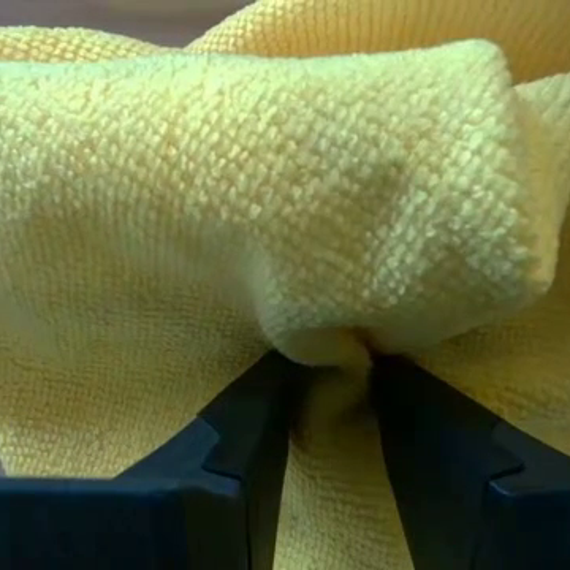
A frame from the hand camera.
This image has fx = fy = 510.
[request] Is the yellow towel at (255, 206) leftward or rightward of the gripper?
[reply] Easy: left.
